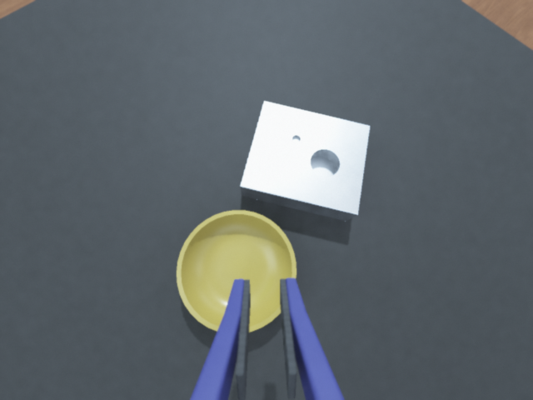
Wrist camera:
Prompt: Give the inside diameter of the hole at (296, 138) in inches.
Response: 0.3 inches

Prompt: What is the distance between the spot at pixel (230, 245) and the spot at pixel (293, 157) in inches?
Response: 3.3 inches

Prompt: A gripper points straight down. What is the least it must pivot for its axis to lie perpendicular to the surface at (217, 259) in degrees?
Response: 0°

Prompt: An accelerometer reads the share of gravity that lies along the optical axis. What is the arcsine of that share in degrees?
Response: 74°

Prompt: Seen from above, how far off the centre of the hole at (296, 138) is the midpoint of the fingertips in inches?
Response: 4.4 inches

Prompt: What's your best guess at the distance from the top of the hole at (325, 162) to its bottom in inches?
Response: 0.5 inches

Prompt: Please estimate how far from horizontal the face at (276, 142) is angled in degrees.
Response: 0°

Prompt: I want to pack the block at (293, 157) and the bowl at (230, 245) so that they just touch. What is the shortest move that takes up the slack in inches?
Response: 0.6 inches

